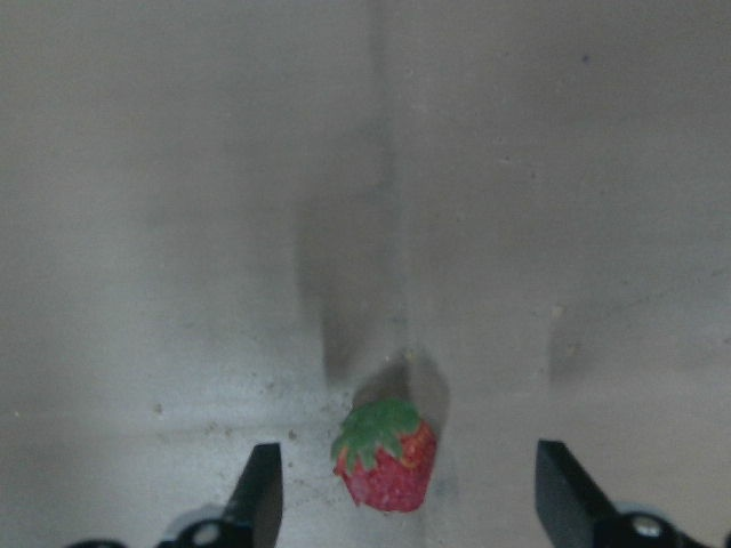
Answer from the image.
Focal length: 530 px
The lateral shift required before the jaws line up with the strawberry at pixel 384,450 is 0.007 metres to the left.
